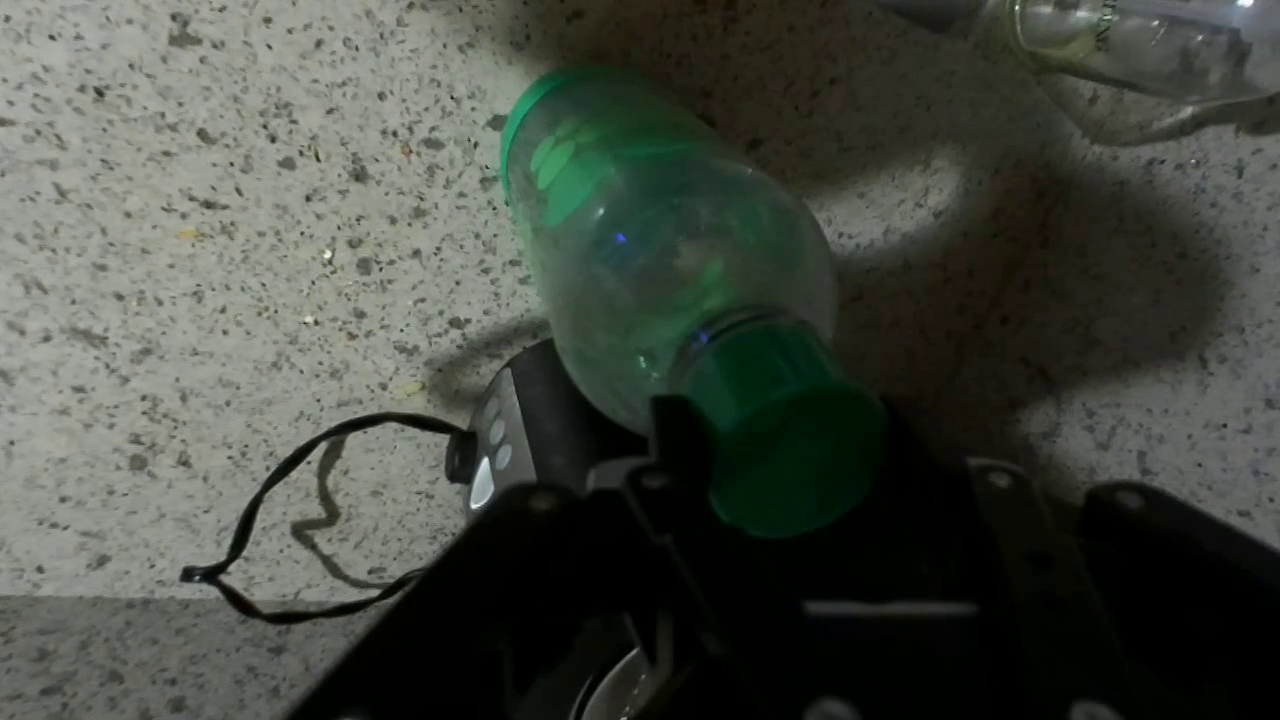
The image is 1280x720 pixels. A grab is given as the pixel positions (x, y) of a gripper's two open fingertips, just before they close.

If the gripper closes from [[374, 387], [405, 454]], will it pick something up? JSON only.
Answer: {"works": false, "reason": "slips"}

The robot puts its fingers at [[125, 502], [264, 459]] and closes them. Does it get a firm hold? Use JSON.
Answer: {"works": false, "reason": "misses"}

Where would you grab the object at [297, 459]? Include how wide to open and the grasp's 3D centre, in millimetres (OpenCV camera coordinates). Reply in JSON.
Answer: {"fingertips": [[304, 409], [325, 455]], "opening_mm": 32, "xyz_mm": [-175, 38, 389]}

